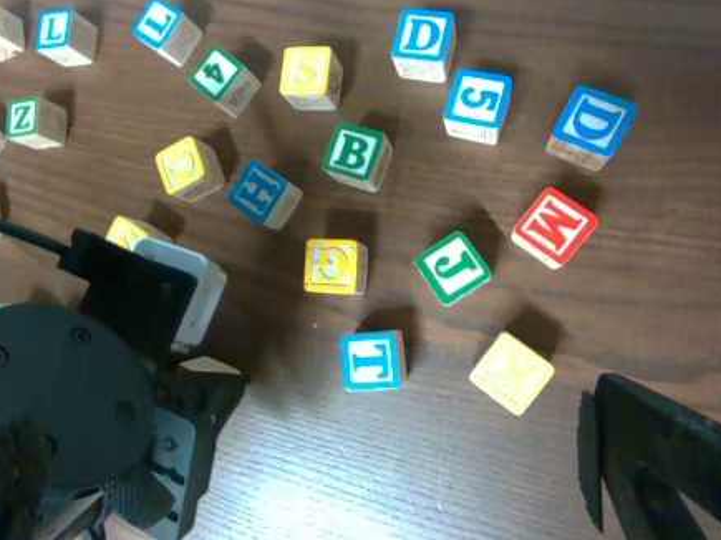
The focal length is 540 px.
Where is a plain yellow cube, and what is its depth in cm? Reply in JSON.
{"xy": [511, 373], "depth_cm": 26.8}
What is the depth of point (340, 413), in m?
0.323
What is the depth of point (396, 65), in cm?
32.0
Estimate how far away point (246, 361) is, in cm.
34.7
